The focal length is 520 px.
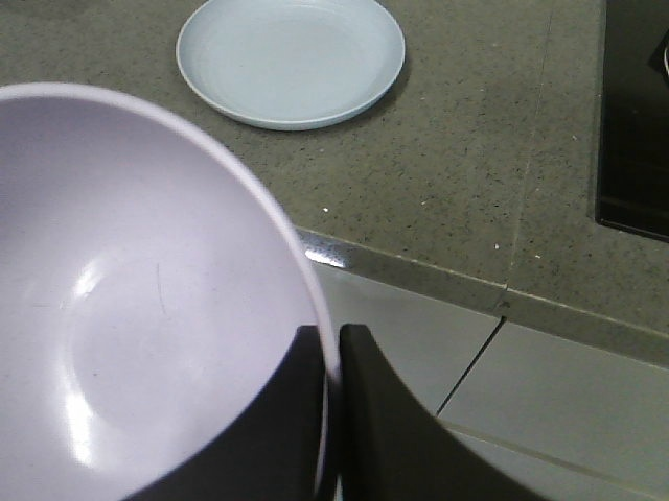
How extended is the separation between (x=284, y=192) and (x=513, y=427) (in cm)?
42.8

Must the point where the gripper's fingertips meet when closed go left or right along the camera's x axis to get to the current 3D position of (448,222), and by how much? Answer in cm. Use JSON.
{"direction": "right", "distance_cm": 9.7}

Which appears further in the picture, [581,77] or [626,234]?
[581,77]

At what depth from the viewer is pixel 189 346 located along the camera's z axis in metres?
0.16

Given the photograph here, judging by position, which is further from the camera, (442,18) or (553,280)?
(442,18)

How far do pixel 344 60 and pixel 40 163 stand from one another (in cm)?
45.0

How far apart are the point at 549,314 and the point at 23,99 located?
38.5cm

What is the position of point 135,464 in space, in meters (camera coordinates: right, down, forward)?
(-0.060, 0.070, 0.159)

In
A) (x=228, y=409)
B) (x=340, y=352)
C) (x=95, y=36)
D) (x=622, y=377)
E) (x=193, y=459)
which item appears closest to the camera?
(x=193, y=459)

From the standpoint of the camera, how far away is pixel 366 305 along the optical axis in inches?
19.81

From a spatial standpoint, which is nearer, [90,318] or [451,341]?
[90,318]

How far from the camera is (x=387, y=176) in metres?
0.46

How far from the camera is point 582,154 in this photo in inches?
18.79

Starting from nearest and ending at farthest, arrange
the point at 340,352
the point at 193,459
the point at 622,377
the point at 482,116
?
1. the point at 193,459
2. the point at 340,352
3. the point at 622,377
4. the point at 482,116

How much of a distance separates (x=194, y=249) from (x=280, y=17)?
495 mm

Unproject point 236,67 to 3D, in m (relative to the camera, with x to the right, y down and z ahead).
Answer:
(-0.099, -0.174, 0.538)

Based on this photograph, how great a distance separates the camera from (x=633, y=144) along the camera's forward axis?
0.48 m

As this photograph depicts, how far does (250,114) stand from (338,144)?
0.09 meters

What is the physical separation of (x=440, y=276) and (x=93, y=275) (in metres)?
0.30

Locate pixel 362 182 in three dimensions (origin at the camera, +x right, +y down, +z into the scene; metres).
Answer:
(0.027, -0.047, 0.459)

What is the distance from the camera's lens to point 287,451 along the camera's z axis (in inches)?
2.71

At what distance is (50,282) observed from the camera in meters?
0.17

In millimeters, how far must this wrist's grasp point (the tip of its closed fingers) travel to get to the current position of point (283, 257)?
34

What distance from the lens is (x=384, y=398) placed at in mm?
84

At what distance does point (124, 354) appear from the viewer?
0.17 m

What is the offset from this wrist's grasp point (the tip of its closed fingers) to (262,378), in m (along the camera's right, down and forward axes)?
(-0.021, 0.013, 0.033)

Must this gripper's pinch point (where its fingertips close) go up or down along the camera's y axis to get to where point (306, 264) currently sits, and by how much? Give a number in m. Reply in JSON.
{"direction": "up", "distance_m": 0.023}
